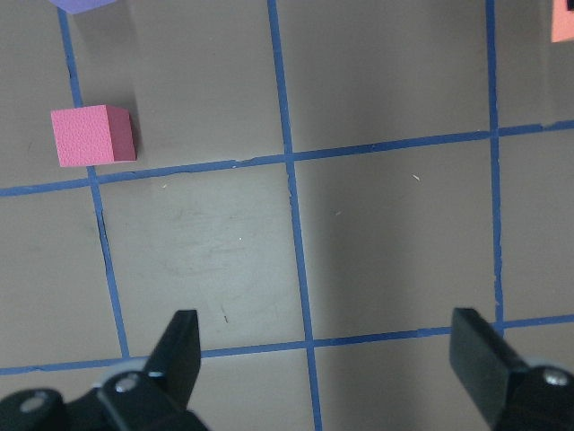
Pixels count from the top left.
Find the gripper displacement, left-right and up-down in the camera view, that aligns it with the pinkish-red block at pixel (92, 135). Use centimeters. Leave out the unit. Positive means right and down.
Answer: [-23.2, -6.1]
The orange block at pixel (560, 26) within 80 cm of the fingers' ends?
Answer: yep
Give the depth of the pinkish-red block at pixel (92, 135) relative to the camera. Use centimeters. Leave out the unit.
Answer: 44.5
